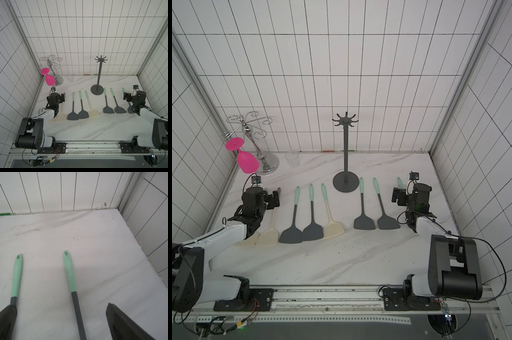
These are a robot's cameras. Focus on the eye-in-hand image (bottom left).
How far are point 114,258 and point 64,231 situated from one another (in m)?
0.165

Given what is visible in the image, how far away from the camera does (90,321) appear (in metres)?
0.183

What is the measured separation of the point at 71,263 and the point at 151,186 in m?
0.296

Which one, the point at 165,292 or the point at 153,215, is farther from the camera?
the point at 153,215

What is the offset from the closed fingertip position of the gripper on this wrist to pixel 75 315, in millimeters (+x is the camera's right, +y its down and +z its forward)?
(5, 56, 91)

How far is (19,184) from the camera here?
28.6cm

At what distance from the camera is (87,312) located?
190 mm

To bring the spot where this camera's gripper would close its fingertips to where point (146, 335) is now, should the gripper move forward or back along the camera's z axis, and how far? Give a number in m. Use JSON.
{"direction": "back", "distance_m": 0.023}

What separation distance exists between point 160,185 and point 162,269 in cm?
19.3

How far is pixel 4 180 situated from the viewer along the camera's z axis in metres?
0.264

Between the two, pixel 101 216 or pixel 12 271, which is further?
pixel 101 216

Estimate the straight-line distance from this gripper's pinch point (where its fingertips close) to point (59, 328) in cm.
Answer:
10.6

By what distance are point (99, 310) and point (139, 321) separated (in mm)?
70

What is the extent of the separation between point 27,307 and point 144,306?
23.4 centimetres

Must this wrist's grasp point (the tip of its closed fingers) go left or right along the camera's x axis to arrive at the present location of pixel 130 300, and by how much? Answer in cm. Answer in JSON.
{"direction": "right", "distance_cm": 11.3}

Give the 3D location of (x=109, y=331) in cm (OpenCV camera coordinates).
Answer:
(4.1, 12.5, 18.2)

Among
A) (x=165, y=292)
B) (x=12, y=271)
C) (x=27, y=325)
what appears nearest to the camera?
(x=27, y=325)

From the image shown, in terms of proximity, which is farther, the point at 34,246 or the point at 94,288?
the point at 34,246

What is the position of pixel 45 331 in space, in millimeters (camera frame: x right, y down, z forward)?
(-69, 127, 159)

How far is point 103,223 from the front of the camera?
1.164 feet

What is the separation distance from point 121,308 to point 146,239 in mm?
202

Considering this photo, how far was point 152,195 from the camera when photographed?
1.008ft

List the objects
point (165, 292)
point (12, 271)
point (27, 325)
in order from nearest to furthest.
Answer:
point (27, 325), point (12, 271), point (165, 292)

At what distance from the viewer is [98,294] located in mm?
213

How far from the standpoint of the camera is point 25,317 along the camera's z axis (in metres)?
0.161

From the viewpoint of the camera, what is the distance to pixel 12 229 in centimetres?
27.8

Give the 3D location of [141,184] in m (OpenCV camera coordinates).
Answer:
(0.166, -0.201, 0.335)
